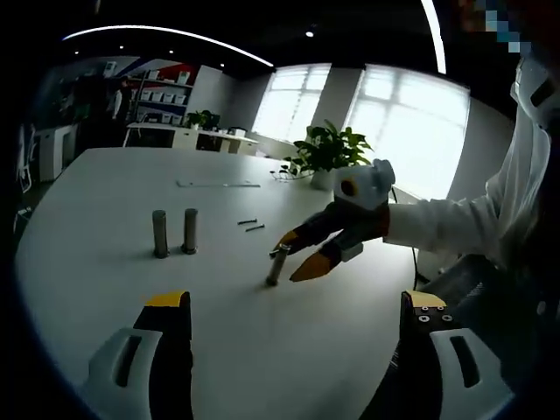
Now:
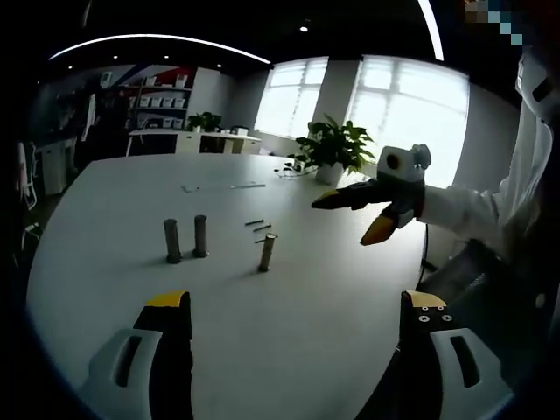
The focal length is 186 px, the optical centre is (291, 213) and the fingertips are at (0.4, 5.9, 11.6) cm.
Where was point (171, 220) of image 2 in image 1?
[160, 211]
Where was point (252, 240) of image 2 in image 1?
[244, 239]
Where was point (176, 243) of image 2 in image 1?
[163, 237]
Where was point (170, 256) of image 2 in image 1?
[156, 250]
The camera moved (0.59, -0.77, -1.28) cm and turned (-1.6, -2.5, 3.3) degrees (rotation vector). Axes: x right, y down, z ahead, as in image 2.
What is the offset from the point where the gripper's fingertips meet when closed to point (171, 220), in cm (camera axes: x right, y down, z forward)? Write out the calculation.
In image 1: (160, 211)
Lens distortion: too large to triangulate
Depth by eye: about 21.6 cm
Right of the camera: about -16.4 cm
Down from the camera: about 0.9 cm
From the fingertips = (right, down, depth) - fingertips = (-16.4, 0.9, 21.6) - (0.4, 5.9, 11.6) = (-16.8, -5.0, 10.0) cm
Between the fingers? no
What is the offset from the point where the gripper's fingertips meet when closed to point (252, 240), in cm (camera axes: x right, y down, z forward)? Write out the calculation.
In image 1: (244, 239)
Lens distortion: small
Corrected for the turn = (244, 239) rotated by (1.6, 2.5, -3.3) degrees = (254, 236)
Disparity in y = 236 - 240 = -4 px, too small to triangulate
Depth by eye: about 34.3 cm
Right of the camera: about -7.5 cm
Down from the camera: about 5.0 cm
From the fingertips = (right, down, depth) - fingertips = (-7.5, 5.0, 34.3) - (0.4, 5.9, 11.6) = (-7.9, -0.9, 22.7) cm
Between the fingers? no
